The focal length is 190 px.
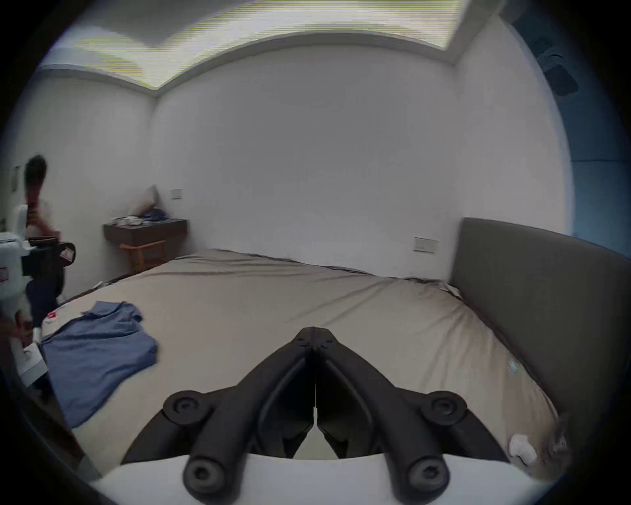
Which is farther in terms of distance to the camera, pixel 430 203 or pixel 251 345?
pixel 430 203

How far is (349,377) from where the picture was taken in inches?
2.60

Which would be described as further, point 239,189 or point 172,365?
point 239,189

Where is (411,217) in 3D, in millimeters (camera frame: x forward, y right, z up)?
(1137, 646, 236)

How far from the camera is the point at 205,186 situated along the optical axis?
137.5cm

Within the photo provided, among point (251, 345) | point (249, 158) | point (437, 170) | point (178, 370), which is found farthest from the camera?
point (249, 158)

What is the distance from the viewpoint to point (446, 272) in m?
1.16

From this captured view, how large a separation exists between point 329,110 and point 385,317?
132.8 cm

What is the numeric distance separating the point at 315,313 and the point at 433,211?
3.345ft

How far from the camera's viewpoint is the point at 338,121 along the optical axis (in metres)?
1.07

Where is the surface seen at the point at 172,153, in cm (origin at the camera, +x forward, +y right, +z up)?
(136.5, -145.6, 101.7)

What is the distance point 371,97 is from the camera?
3.200 feet

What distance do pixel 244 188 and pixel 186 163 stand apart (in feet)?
2.51

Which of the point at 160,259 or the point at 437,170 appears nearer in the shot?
the point at 437,170

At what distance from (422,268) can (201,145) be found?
2080 mm

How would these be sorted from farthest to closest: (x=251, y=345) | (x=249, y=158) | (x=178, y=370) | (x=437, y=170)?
(x=249, y=158)
(x=437, y=170)
(x=251, y=345)
(x=178, y=370)

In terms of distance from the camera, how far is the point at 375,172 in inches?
43.97

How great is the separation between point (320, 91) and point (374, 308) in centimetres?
145.7

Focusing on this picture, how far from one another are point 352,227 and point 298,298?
62.8cm

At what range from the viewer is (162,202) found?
153.2 centimetres

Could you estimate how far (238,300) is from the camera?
0.77 meters

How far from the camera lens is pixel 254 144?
121.4cm

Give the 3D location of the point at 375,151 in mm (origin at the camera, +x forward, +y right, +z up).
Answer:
(1080, 396, 673)
